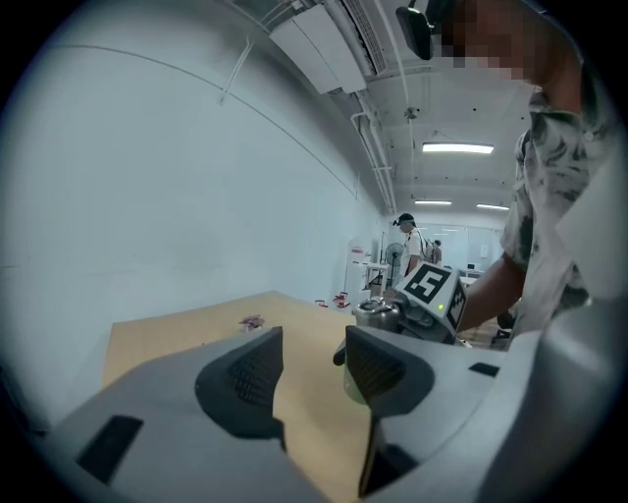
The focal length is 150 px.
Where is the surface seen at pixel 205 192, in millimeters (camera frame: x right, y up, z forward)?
(-598, 339, 682)

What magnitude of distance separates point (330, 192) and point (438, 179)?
4735mm

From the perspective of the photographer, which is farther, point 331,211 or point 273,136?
point 331,211

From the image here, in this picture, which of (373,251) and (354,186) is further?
(373,251)

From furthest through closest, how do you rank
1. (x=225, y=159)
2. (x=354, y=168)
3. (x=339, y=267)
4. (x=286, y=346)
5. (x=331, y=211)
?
(x=354, y=168), (x=339, y=267), (x=331, y=211), (x=225, y=159), (x=286, y=346)

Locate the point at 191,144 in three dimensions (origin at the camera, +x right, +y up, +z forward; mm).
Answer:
(-654, 583, 555)

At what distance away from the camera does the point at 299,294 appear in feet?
4.915

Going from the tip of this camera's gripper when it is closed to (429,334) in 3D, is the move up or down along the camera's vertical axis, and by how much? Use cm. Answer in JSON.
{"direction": "down", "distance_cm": 4.8}

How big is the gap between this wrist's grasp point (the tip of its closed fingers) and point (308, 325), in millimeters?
619

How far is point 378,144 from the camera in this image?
6.036 feet

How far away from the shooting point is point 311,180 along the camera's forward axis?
1.496 metres

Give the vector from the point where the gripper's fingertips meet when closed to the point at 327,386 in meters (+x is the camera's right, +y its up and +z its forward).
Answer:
(0.030, -0.306, 0.207)

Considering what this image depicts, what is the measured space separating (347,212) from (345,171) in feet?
2.279

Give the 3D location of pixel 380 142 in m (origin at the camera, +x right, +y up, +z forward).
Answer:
(0.995, 1.638, 1.792)

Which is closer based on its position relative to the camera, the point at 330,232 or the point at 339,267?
the point at 330,232

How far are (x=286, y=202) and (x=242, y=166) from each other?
46.6cm

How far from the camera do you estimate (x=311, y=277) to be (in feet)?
5.447

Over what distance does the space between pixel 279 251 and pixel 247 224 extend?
0.356m

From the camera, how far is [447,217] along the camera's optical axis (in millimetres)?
4199

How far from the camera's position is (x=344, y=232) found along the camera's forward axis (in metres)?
2.386

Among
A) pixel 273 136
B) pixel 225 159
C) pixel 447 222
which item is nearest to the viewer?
pixel 225 159

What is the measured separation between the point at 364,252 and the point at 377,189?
3040 mm

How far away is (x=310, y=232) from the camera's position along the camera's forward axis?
61.60 inches

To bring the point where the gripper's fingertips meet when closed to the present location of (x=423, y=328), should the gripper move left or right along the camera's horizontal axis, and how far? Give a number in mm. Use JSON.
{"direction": "right", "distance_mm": 135}

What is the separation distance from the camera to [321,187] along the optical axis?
5.463 feet

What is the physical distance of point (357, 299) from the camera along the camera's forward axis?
8.190 feet

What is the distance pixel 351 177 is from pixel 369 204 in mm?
1359
